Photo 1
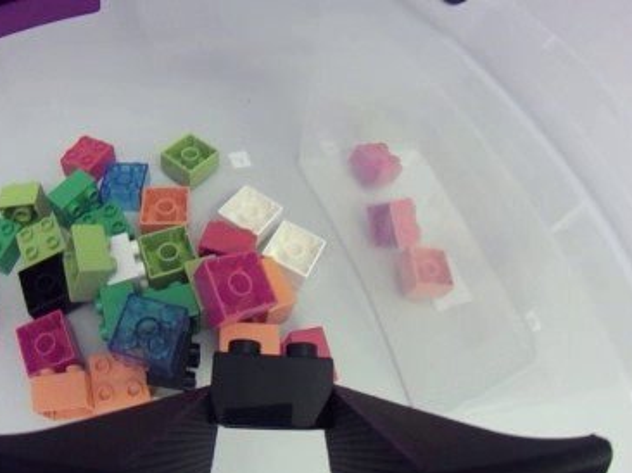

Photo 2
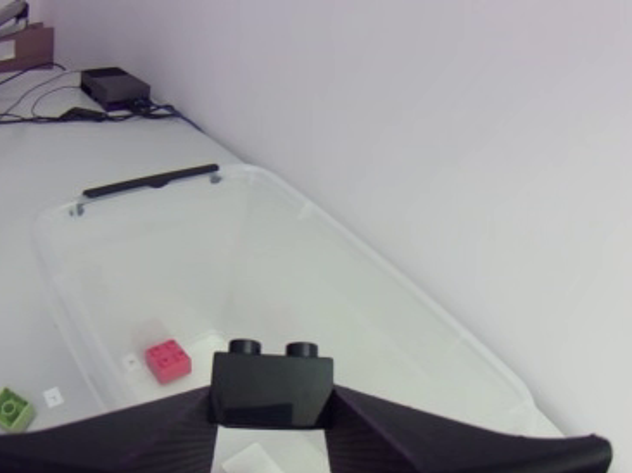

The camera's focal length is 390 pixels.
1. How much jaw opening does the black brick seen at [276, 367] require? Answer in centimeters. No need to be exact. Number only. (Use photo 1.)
2
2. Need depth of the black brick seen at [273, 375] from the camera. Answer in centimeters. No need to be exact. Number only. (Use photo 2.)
10
